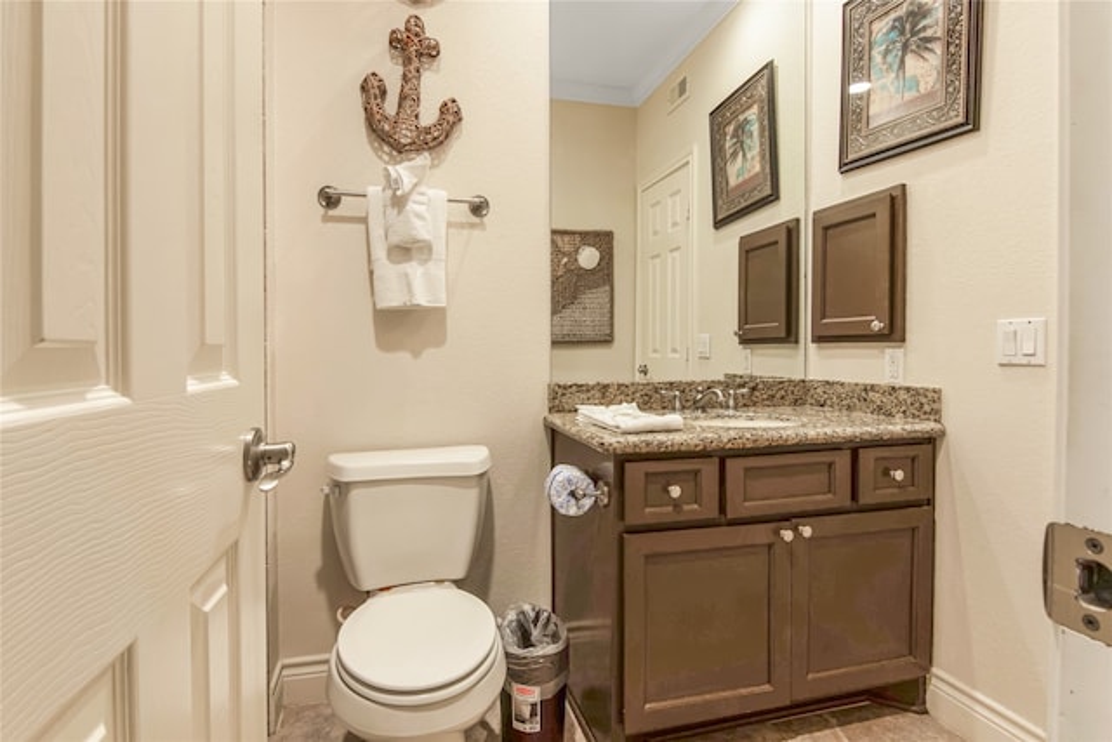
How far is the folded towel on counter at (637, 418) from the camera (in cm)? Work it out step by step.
Edge pixels: (577, 418), (683, 418)
Physical span ~ 28.3 cm
Span in pixels = 683 - 577 = 106 px
Focal length ~ 550 px
Depth = focal length * physical span / span in pixels = 550 * 28.3 / 106 = 146.8 cm
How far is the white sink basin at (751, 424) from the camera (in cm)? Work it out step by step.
Edge pixels: (693, 423), (796, 423)
Physical span ~ 32.5 cm
Span in pixels = 796 - 693 = 103 px
Depth = focal length * physical span / span in pixels = 550 * 32.5 / 103 = 173.5 cm
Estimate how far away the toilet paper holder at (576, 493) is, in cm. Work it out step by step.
Edge pixels: (545, 490), (608, 490)
Physical span ~ 17.0 cm
Span in pixels = 608 - 545 = 63 px
Depth = focal length * physical span / span in pixels = 550 * 17.0 / 63 = 148.4 cm
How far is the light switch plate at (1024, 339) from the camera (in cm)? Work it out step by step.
Edge pixels: (996, 341), (1046, 341)
Physical span ~ 12.3 cm
Span in pixels = 1046 - 996 = 50 px
Depth = focal length * physical span / span in pixels = 550 * 12.3 / 50 = 135.3 cm
